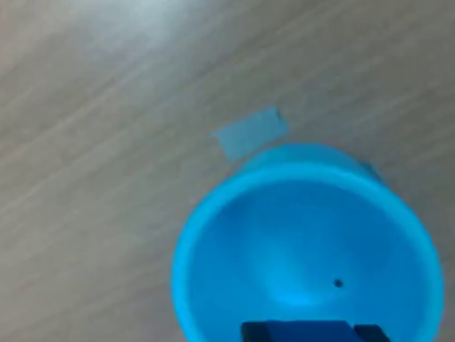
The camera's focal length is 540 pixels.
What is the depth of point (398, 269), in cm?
23.3
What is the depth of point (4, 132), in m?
0.29
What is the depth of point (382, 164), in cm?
26.1
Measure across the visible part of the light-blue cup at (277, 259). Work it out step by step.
Actual span ≈ 9.5 cm
Opposite edges: (173, 266), (436, 250)
Span in the image = √((436 - 173)² + (266 - 250)²) = 263 px
